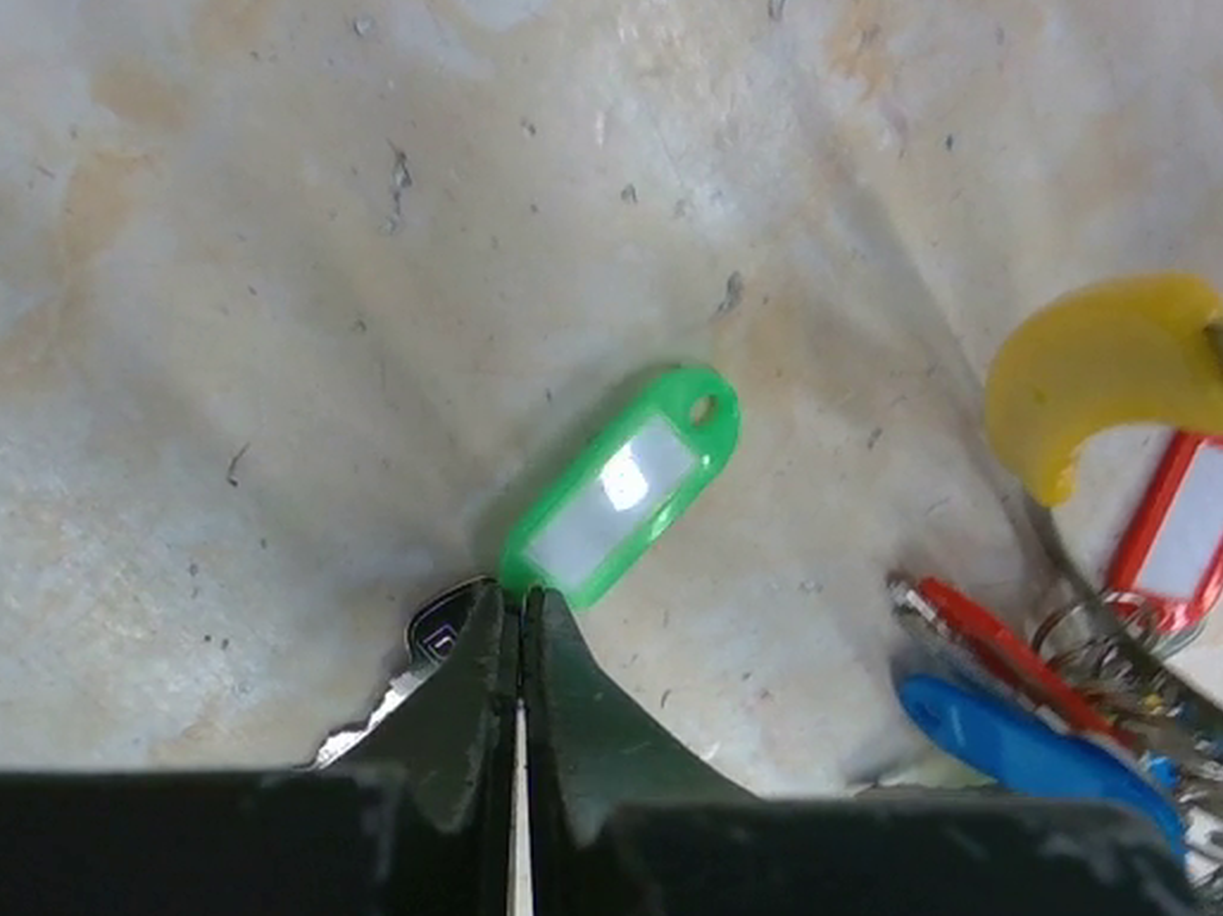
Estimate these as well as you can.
Suppose a calibration error shifted a marker from the yellow-tagged key at (x=1119, y=350) to the green tag at (x=655, y=458). In which direction is the shift, right or left? -> left
Starting at the camera, which would the arm touch after the shorter straight move, the yellow-tagged key at (x=1119, y=350) or the green tag at (x=655, y=458)? -> the yellow-tagged key
Between the green tag at (x=655, y=458) and the yellow-tagged key at (x=1119, y=350), which would max() with key set to pixel x return, the green tag at (x=655, y=458) or the yellow-tagged key at (x=1119, y=350)? -> the yellow-tagged key
To focus on the yellow-tagged key at (x=1119, y=350) instead of the green tag at (x=655, y=458), should a photographer set the lens farther or nearer? -> nearer
